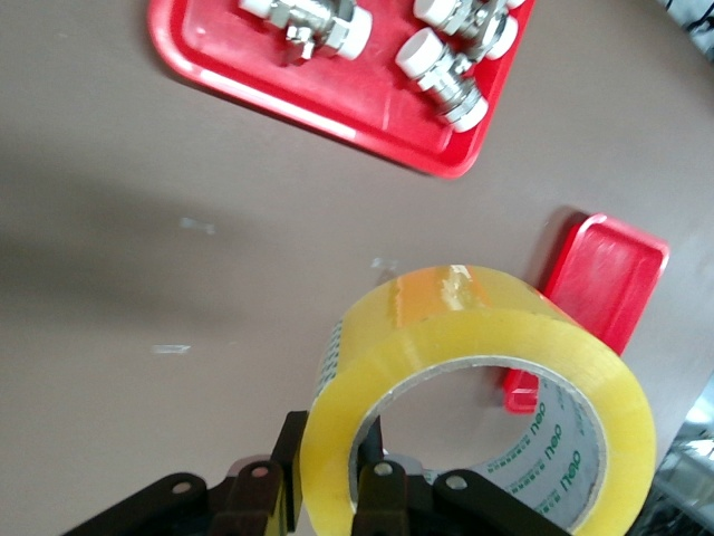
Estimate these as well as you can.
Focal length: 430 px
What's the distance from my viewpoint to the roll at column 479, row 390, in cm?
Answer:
About 68 centimeters.
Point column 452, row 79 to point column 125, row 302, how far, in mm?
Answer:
approx 377 millimeters
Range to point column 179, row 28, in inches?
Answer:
Somewhere near 13 inches.
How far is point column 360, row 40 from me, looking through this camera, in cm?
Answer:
I'd estimate 37 centimeters.
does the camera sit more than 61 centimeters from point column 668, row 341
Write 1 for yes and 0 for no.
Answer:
1
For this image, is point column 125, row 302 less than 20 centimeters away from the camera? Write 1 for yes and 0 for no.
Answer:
0
